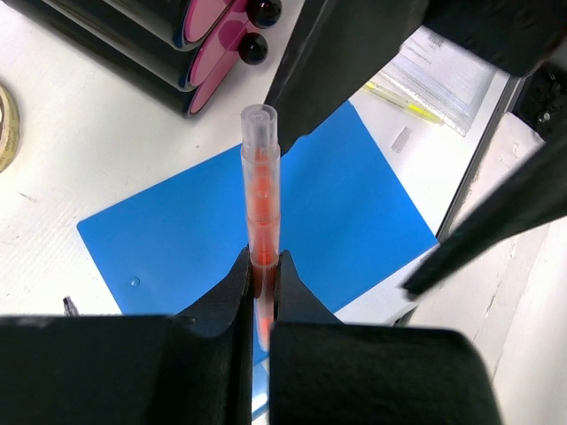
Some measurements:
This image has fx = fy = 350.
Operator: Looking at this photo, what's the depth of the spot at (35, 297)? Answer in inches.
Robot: Roughly 12.0 inches from the viewpoint.
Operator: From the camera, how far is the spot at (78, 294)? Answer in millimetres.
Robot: Its depth is about 313 millimetres.
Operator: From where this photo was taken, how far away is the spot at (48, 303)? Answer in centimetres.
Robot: The camera is 30.7 centimetres from the spot at (48, 303).
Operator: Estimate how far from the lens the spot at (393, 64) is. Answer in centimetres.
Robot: Looks like 41.6 centimetres.
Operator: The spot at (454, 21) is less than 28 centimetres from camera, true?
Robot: Yep.
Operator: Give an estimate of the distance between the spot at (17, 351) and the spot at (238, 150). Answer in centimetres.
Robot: Close to 33.9 centimetres.
